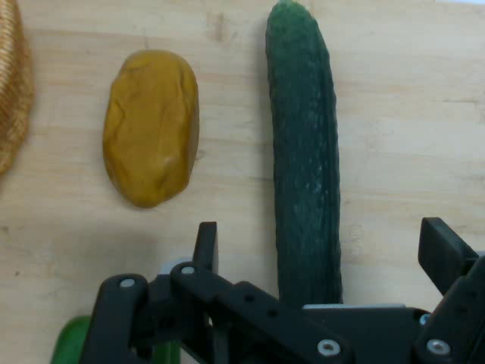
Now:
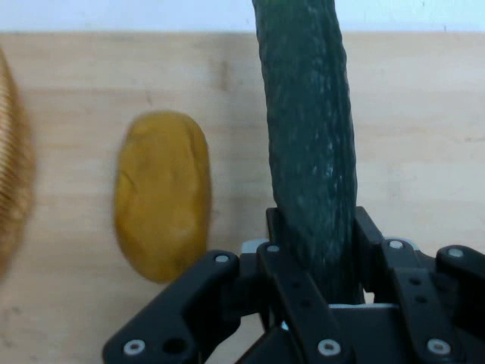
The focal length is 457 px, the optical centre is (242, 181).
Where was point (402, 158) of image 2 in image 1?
[382, 113]
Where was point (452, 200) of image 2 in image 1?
[426, 155]
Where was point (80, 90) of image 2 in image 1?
[82, 32]
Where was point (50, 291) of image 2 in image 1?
[42, 214]
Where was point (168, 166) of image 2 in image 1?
[157, 97]
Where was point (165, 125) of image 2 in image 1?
[157, 60]
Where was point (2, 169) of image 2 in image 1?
[1, 85]
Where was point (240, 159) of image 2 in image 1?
[229, 105]
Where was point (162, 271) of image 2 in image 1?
[145, 193]
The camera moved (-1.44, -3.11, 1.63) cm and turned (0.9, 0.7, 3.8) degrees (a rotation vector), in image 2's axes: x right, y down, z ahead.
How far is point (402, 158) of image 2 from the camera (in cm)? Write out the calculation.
Match in image 1: (382, 113)
Lens distortion: small
With the camera's turn undone = (382, 113) rotated by (-0.9, -0.7, -3.8) degrees = (371, 112)
Shift in y = 112 - 158 = -46 px
Pixels from centre = 112 - 181 = -69 px
Depth = (focal length · move down - pixels from centre · move ahead) / shift = (457 · (-3.11) - (-69) · 1.63) / (-46) = (-1421.27 - (-112.47)) / (-46) = -1308.8 / (-46) = 28.5 cm
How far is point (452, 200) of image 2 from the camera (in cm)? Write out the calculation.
Match in image 1: (426, 155)
Lens distortion: small
With the camera's turn undone = (426, 155) rotated by (-0.9, -0.7, -3.8) degrees = (417, 150)
Shift in y = 150 - 200 = -50 px
Pixels from centre = 150 - 181 = -31 px
Depth = (focal length · move down - pixels from centre · move ahead) / shift = (457 · (-3.11) - (-31) · 1.63) / (-50) = (-1421.27 - (-50.53)) / (-50) = -1370.74 / (-50) = 27.4 cm
